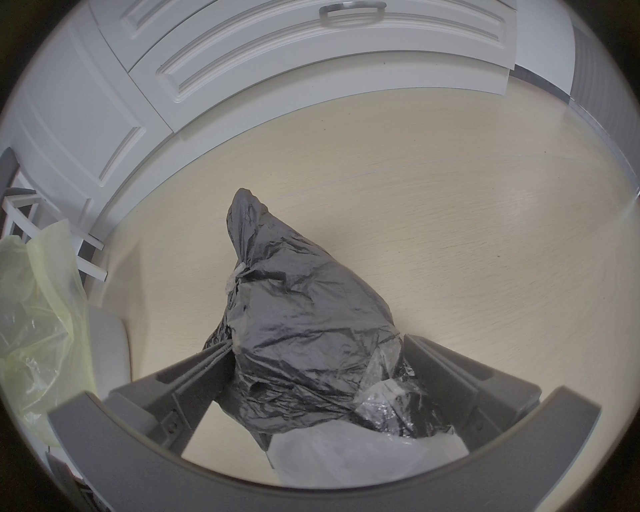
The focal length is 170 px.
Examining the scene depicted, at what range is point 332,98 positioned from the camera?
0.859ft

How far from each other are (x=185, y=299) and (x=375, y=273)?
0.177 meters

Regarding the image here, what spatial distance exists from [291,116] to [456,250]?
333mm

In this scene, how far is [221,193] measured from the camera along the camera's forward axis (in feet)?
0.662

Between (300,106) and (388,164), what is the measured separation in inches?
10.45

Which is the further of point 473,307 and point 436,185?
point 436,185

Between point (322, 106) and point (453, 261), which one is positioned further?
point (322, 106)

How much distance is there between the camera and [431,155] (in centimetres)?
14.2

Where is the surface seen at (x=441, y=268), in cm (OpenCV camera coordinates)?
(8.4, 0.8, 10.5)

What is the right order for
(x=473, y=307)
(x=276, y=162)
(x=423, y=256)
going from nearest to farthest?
1. (x=473, y=307)
2. (x=423, y=256)
3. (x=276, y=162)

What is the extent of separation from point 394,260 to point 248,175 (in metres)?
0.200

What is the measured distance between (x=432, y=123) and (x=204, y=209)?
32.3 cm

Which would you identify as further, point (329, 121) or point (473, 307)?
point (329, 121)

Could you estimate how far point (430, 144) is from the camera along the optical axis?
5.85 inches

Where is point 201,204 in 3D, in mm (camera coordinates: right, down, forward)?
(-166, -73, 207)

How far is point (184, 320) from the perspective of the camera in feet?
0.435

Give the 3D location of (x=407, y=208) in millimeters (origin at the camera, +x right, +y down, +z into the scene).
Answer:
(69, -38, 125)

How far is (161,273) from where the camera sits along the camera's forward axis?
172 millimetres

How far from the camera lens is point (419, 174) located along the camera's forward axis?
0.134 metres

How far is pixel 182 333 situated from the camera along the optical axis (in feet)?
0.418

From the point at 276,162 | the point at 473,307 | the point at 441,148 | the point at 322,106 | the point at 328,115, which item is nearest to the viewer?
the point at 473,307

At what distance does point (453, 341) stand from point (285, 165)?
0.225 m

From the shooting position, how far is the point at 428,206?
12.0 cm
